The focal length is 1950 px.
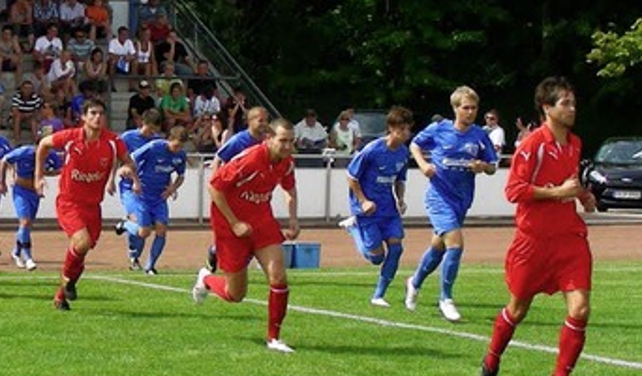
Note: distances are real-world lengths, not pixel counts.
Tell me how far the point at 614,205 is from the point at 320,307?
2424 cm

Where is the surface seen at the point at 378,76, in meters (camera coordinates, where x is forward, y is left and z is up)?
(50.93, -1.49, 2.92)

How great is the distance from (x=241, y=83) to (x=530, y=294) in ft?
89.8

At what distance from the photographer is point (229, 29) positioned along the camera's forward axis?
52396mm

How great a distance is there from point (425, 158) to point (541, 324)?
188 cm

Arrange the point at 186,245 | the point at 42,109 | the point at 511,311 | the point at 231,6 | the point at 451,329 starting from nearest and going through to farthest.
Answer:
the point at 511,311 < the point at 451,329 < the point at 186,245 < the point at 42,109 < the point at 231,6

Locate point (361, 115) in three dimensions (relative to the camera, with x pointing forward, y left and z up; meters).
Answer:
(42.05, -0.87, 1.56)

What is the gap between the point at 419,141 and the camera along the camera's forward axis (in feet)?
60.5

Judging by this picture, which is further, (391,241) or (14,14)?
(14,14)

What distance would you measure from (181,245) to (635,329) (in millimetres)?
12425

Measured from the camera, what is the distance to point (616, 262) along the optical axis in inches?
1044

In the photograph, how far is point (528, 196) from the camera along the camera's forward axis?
40.3 ft

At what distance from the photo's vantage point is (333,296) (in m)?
20.1

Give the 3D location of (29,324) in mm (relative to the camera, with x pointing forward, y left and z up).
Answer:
(16435, 2471, -1155)

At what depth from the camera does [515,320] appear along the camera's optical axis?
12.5 m

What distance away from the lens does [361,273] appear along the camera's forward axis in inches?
934

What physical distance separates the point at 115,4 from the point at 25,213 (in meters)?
19.8

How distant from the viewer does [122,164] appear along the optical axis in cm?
1835

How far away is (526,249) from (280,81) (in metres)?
40.0

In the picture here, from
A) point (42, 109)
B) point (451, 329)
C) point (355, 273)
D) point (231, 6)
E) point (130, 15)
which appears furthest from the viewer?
point (231, 6)

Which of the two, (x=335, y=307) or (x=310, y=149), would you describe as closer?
(x=335, y=307)

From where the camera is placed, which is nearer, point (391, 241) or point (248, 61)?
point (391, 241)

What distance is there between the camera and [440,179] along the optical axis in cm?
1824
